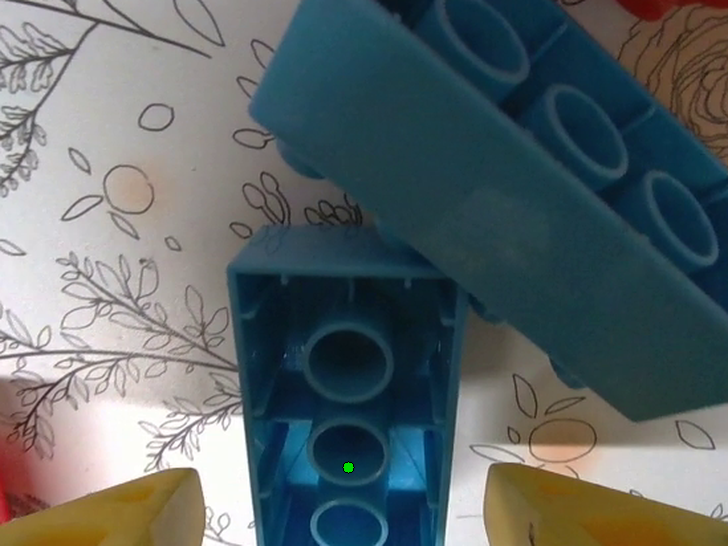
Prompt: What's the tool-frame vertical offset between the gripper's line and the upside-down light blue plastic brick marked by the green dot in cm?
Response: up by 1.1 cm

